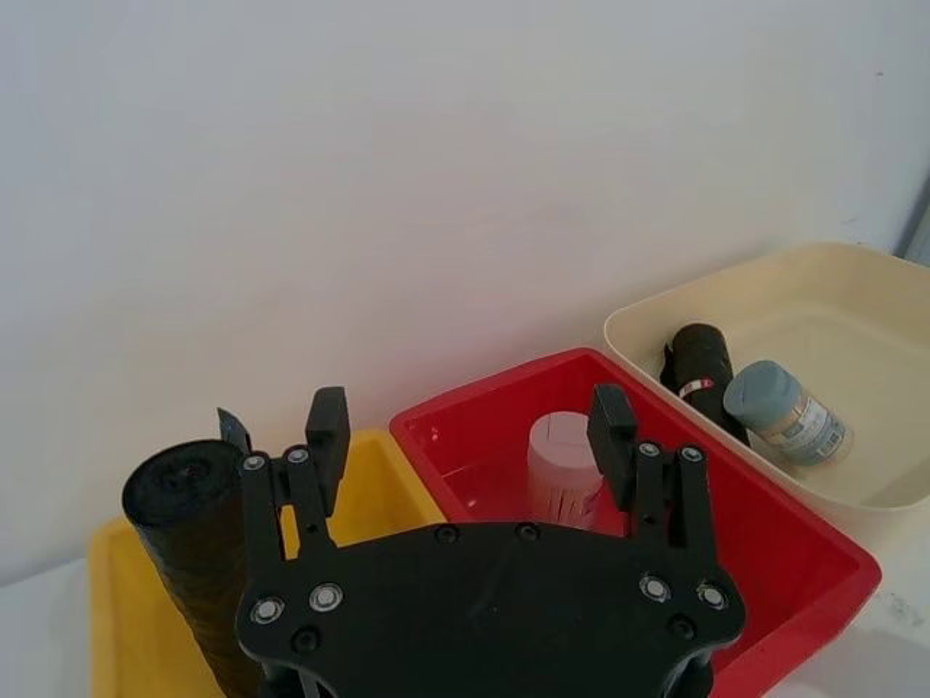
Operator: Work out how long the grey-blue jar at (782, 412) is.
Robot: I'd guess 0.104 m.
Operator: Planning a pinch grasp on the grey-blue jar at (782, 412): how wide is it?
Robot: That'd be about 0.052 m.
